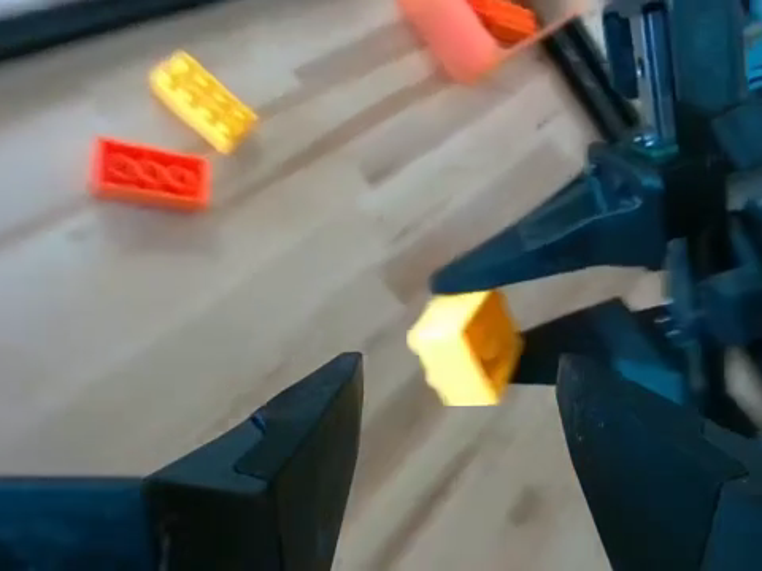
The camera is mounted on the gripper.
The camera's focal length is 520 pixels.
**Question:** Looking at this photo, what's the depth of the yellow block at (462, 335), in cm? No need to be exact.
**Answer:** 16 cm

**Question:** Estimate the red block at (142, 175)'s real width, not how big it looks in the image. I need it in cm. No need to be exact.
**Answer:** 4 cm

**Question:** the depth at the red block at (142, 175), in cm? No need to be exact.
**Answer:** 32 cm

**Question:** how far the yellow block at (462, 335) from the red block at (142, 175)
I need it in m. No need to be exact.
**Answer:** 0.26 m

